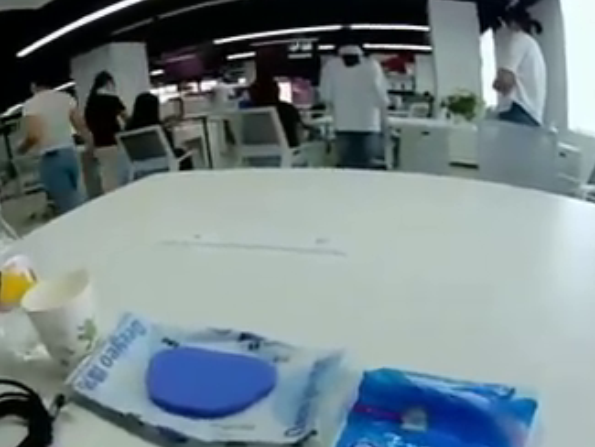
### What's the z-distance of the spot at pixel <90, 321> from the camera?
around 290 millimetres

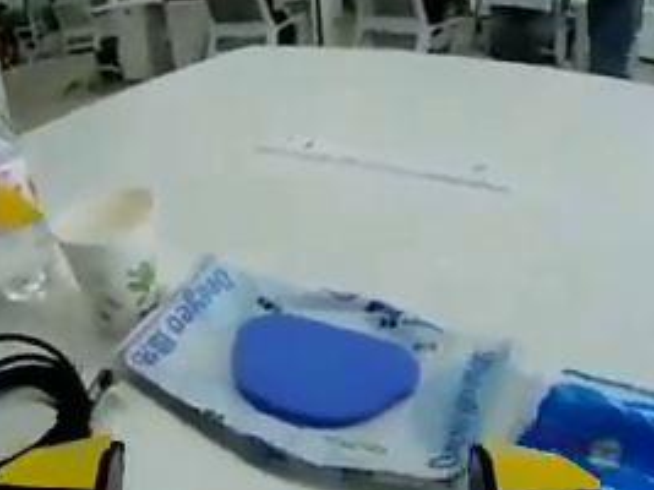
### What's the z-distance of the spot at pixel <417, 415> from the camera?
around 252 millimetres

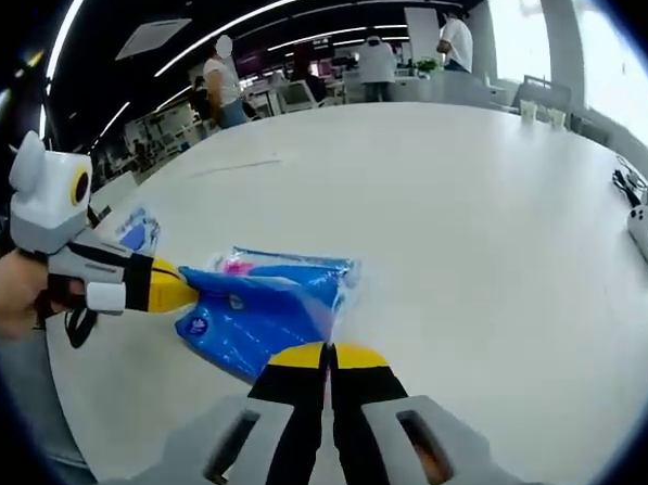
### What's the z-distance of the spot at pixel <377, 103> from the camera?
around 744 millimetres

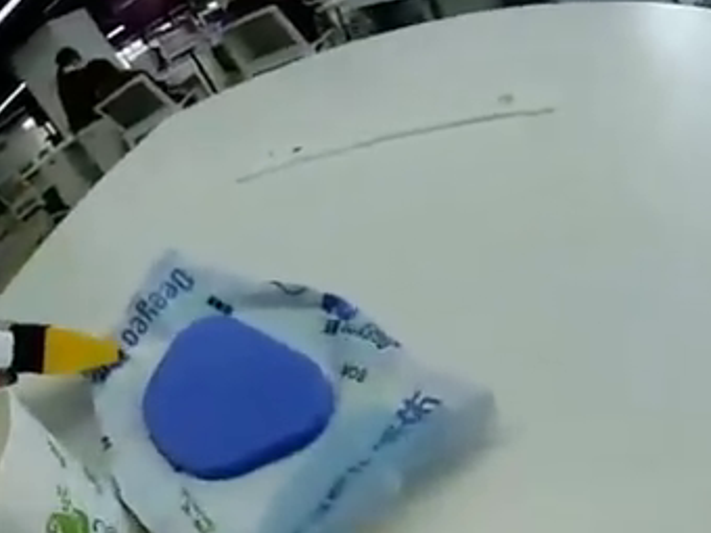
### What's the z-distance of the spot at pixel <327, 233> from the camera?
around 276 millimetres

